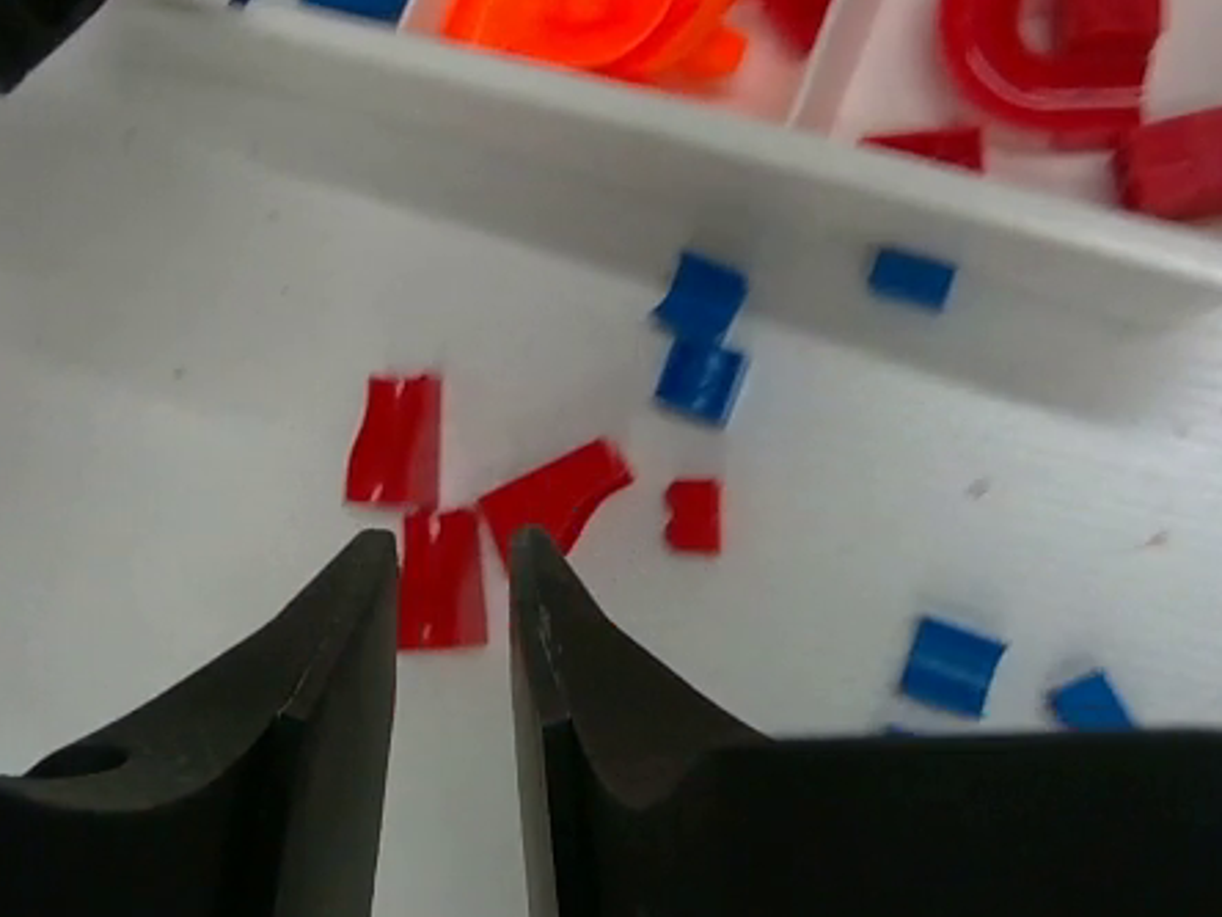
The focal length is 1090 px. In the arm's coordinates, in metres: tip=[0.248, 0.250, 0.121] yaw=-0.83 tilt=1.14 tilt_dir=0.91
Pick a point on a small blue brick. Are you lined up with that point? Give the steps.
Small blue brick: pixel (708, 293)
Spot straight below the gripper: (630, 593)
Gap right in the image ≈ 0.023 m
Gap up in the image ≈ 0.064 m
Image right, in the arm's axes = (cos(yaw), sin(yaw)) = (cos(-0.83), sin(-0.83)) = (0.675, -0.738)
Image up, in the arm's axes = (-sin(yaw), cos(yaw)) = (0.738, 0.675)
Move = gap right × image right + gap up × image up = 0.023 × (0.675, -0.738) + 0.064 × (0.738, 0.675) = (0.063, 0.026) m
Goal = tip + move = (0.248, 0.250) + (0.063, 0.026) = (0.311, 0.276) m
Distance to move = √(0.063² + 0.026²) = 0.068 m
Lined up (within 0.02 m)? 0.068 ≥ 0.02, so no
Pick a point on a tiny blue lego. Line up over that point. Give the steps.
Tiny blue lego: pixel (904, 276)
Spot straight below the gripper: (630, 593)
Gap right in the image ≈ 0.063 m
Gap up in the image ≈ 0.060 m
Image right, in the arm's axes = (cos(yaw), sin(yaw)) = (cos(-0.83), sin(-0.83)) = (0.675, -0.738)
Image up, in the arm's axes = (-sin(yaw), cos(yaw)) = (0.738, 0.675)
Move = gap right × image right + gap up × image up = 0.063 × (0.675, -0.738) + 0.060 × (0.738, 0.675) = (0.087, -0.006) m
Goal = tip + move = (0.248, 0.250) + (0.087, -0.006) = (0.335, 0.244) m
Distance to move = √(0.087² + (-0.006)²) = 0.087 m
Lined up before moving (within 0.02 m)? 0.087 ≥ 0.02, so no
